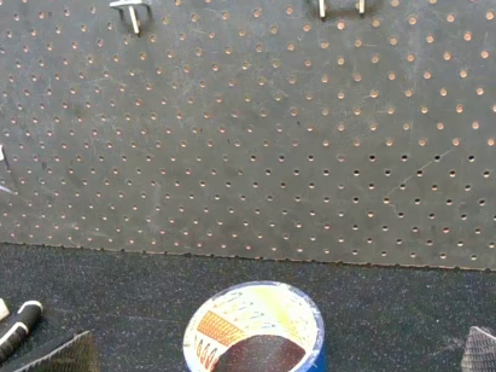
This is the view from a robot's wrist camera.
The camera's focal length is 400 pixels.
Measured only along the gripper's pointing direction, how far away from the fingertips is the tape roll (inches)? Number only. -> 6
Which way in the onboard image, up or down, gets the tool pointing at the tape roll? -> down
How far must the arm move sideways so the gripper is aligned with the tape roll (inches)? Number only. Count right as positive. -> -1
